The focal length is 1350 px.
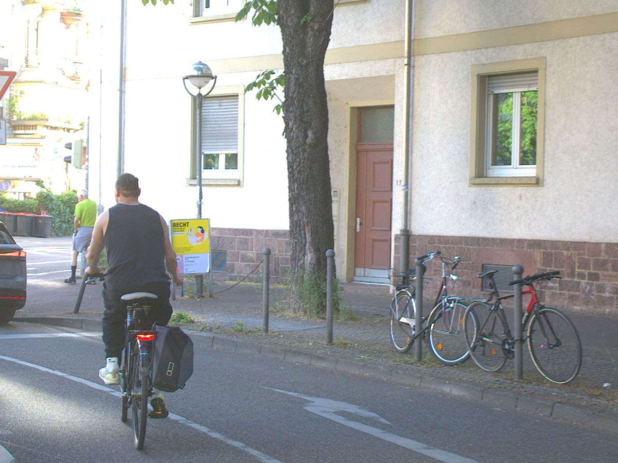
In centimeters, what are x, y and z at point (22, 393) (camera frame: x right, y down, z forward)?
(-236, 133, 1115)

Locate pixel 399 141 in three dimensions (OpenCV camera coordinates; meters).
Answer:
(1.55, -1.53, 23.07)

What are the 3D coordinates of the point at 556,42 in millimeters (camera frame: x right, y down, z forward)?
(3498, -2652, 19215)

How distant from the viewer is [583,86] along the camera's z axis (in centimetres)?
1877

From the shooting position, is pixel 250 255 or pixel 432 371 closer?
pixel 432 371

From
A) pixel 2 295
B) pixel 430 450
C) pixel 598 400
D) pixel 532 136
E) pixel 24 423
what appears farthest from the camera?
pixel 532 136

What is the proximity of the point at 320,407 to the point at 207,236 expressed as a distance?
427 inches

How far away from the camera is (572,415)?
10.6 metres

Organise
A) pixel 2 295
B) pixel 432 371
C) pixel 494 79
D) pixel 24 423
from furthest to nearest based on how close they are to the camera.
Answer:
pixel 494 79
pixel 2 295
pixel 432 371
pixel 24 423

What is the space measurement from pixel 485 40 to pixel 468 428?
36.5 feet

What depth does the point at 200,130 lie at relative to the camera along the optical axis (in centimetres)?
2529

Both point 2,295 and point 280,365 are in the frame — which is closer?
point 280,365

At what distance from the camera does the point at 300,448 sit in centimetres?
895

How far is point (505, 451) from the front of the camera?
29.7 feet

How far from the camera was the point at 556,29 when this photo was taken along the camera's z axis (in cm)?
1918

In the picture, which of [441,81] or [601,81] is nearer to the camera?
[601,81]

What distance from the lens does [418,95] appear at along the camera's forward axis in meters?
21.3

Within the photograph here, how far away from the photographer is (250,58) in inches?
960

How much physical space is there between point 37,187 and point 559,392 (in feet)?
184

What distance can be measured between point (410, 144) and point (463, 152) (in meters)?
1.16

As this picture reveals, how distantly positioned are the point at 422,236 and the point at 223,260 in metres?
5.27

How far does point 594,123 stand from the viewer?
18629 millimetres

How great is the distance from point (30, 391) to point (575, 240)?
32.0 feet
